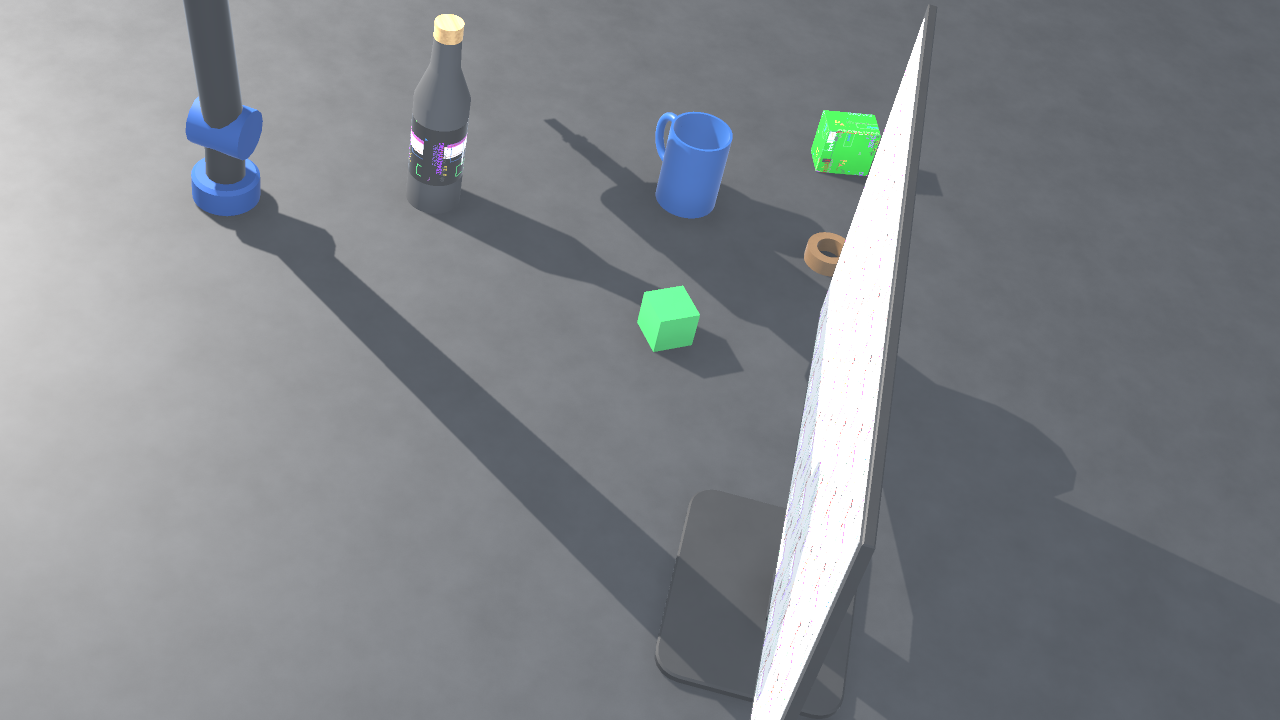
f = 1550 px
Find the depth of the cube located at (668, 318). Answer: About 1.60 m.
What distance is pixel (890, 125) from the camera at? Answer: It's roughly 1.35 m from the lens.
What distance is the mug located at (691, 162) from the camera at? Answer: The depth is 1.73 m.
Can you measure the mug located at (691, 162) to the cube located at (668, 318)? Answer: About 0.22 m apart.
